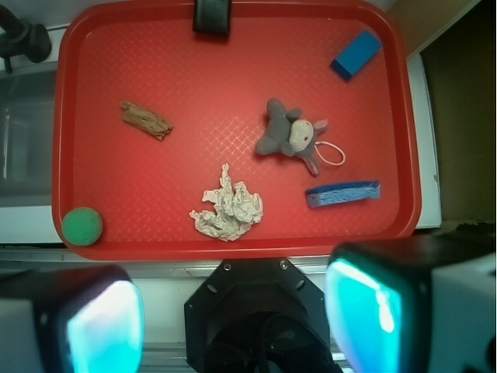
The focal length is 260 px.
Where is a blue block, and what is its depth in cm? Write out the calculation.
Location: (356, 54)
Endpoints: (347, 46), (366, 64)
Size in pixels = sqrt((366 - 347)**2 + (64 - 46)**2) = 26 px
Physical size ~ 3.1 cm
Distance = focal length * physical size / size in pixels = 260 * 3.1 / 26 = 31.0 cm
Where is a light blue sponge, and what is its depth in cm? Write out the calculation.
Location: (342, 193)
Endpoints: (306, 198), (380, 187)
Size in pixels = sqrt((380 - 306)**2 + (198 - 187)**2) = 75 px
Physical size ~ 7.9 cm
Distance = focal length * physical size / size in pixels = 260 * 7.9 / 75 = 27.4 cm
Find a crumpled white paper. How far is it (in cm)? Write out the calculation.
Location: (227, 208)
Endpoints: (202, 233), (246, 188)
Size in pixels = sqrt((246 - 202)**2 + (233 - 188)**2) = 63 px
Physical size ~ 6.7 cm
Distance = focal length * physical size / size in pixels = 260 * 6.7 / 63 = 27.7 cm
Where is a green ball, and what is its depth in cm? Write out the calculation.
Location: (82, 225)
Endpoints: (61, 226), (102, 226)
Size in pixels = 102 - 61 = 41 px
Physical size ~ 4.0 cm
Distance = focal length * physical size / size in pixels = 260 * 4.0 / 41 = 25.4 cm
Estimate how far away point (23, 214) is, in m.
0.277
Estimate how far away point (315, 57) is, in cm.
29.8
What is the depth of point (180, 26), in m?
0.294
